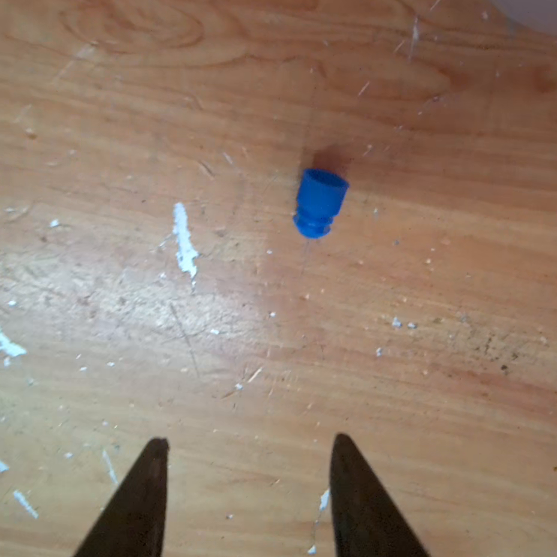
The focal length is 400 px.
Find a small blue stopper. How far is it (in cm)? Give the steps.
Position in the image: (325, 187)
Opposite edges: (297, 199), (339, 210)
Apparent span = √((339 − 297)² + (210 − 199)²) = 43 px
Actual span ≈ 1.5 cm
Depth = focal length × actual span / apparent span = 400 × 1.5 / 43 = 14.0 cm
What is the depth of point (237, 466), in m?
0.191
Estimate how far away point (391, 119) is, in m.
0.140
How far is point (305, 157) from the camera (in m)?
0.145
